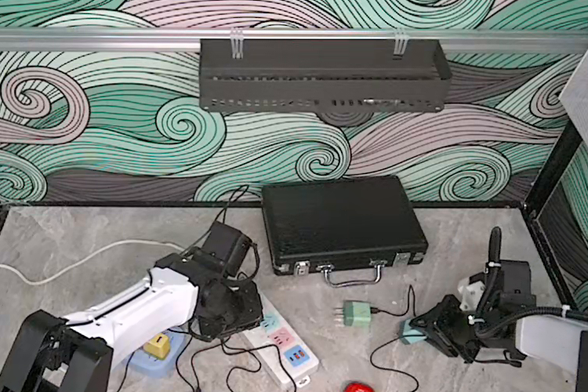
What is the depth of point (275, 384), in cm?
95.4
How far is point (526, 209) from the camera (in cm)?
125.7
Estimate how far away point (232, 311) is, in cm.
82.9
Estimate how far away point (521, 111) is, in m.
1.11
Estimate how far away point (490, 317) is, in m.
0.78
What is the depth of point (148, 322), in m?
0.61
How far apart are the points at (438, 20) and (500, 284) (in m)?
0.47
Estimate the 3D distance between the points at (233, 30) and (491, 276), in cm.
57.3
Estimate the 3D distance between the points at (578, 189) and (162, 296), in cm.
92.0
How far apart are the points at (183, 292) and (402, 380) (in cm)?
49.3
